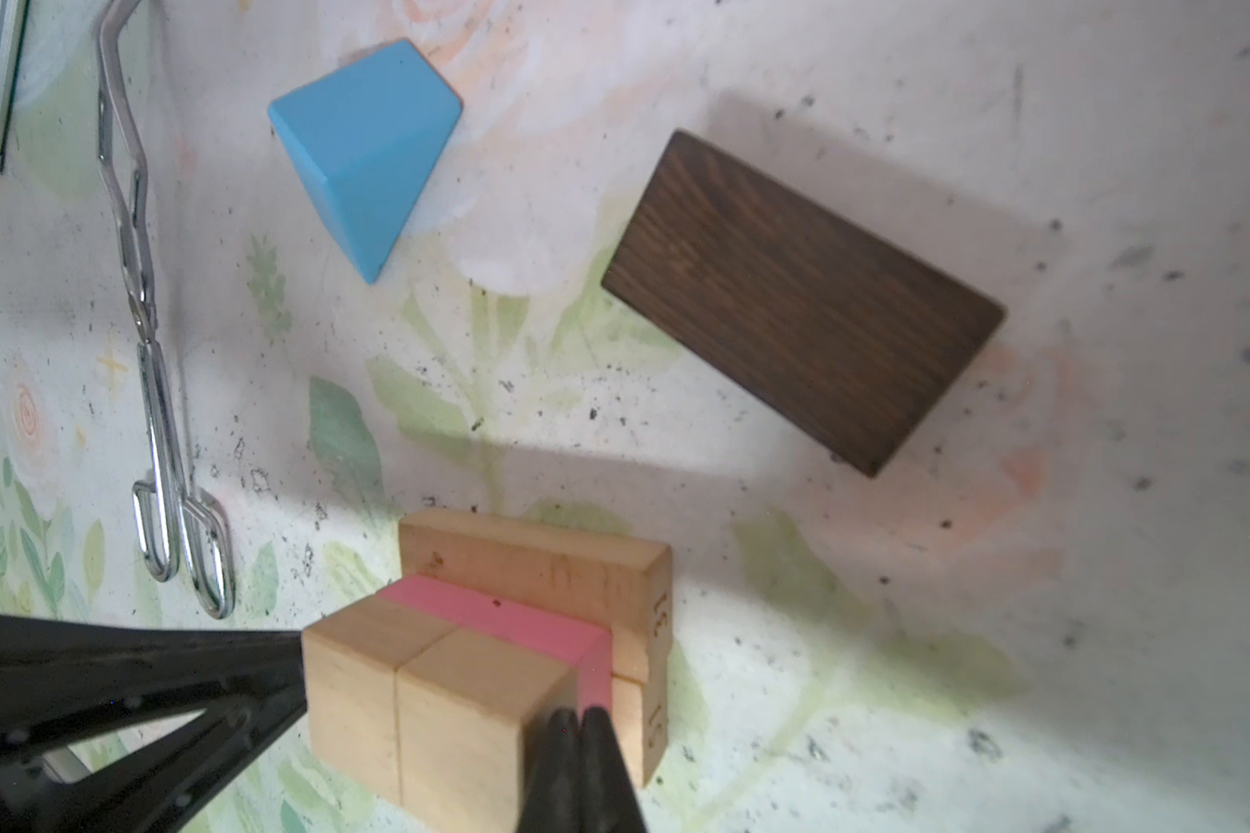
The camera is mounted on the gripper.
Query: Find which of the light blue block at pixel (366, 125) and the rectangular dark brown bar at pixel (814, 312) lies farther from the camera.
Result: Looks like the light blue block.
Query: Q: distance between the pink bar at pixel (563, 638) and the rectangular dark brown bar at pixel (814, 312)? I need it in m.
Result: Roughly 0.08 metres.
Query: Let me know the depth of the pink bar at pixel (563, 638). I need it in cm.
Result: That's 11 centimetres.
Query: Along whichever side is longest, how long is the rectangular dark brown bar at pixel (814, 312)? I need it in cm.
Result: Approximately 6 centimetres.
